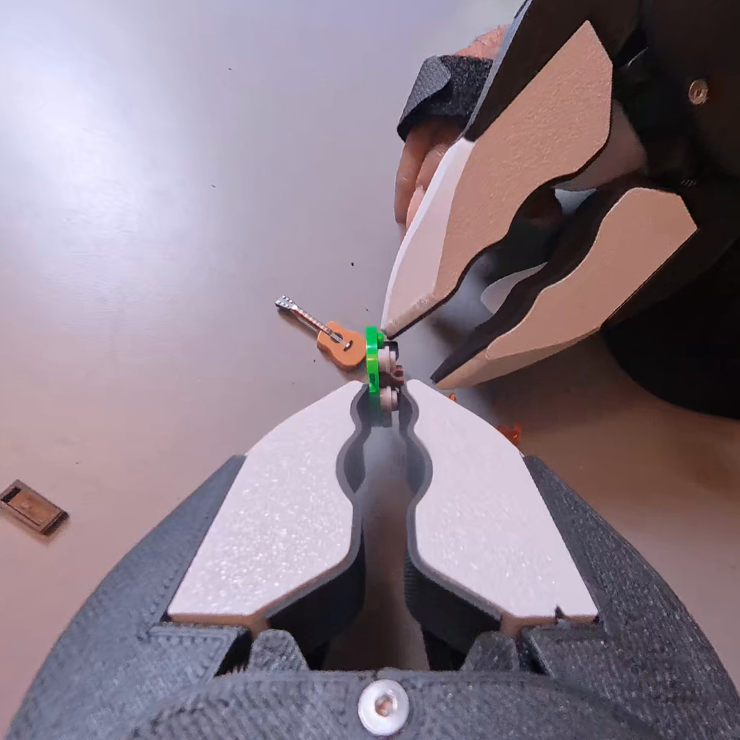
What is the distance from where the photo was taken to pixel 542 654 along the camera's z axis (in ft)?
0.177

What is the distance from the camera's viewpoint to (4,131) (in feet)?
0.575

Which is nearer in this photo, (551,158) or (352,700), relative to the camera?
(352,700)

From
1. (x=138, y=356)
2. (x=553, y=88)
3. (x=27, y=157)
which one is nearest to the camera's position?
(x=553, y=88)

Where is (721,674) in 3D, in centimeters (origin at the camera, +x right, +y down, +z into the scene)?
(4.7, 4.1, 5.1)

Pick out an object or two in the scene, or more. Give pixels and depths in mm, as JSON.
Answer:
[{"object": "grey tabletop", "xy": [99, 128], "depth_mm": 187}, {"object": "tiny tan toy guitar", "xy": [327, 334], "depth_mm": 167}, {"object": "brown flat tile", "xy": [30, 506], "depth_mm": 120}, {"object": "small round green plastic plate", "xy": [373, 367], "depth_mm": 122}]

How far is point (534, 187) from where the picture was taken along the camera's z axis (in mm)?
124

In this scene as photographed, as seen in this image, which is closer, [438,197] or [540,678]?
[540,678]

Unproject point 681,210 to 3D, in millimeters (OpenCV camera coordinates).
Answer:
(96, -48, 133)

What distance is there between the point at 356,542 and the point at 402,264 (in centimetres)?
8.5

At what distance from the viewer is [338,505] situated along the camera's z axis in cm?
8.0

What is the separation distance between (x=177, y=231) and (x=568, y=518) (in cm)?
16.9

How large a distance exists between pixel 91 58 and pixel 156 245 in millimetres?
97

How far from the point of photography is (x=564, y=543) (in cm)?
7.1

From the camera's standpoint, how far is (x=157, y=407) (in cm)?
14.4

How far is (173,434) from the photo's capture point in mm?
141

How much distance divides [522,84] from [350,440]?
102 mm

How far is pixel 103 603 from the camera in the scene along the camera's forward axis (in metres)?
0.063
